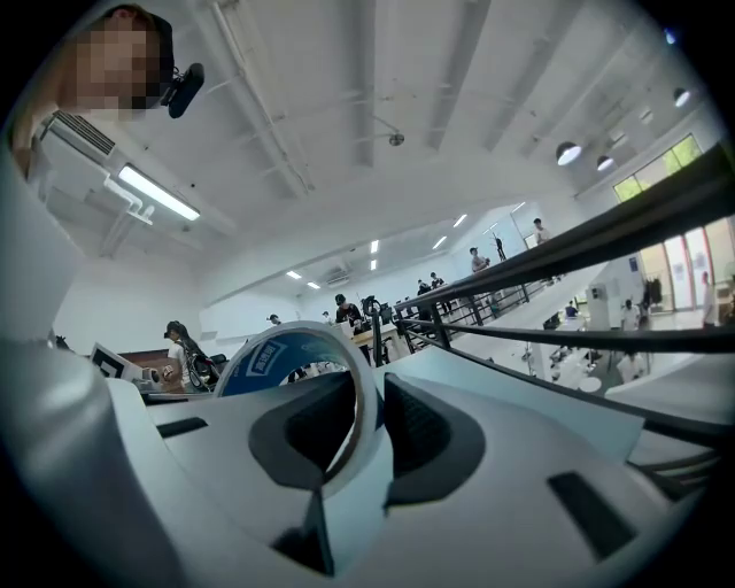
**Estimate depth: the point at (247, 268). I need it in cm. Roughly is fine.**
It's about 272 centimetres away.

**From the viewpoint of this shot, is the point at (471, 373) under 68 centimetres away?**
yes

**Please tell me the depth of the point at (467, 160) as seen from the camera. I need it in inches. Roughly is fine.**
116 inches, roughly.

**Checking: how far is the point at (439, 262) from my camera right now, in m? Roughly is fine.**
Somewhere near 5.10 metres.

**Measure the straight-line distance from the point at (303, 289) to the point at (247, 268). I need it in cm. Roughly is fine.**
It's about 262 centimetres.

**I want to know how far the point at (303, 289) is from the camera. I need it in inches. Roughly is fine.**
209 inches from the camera.

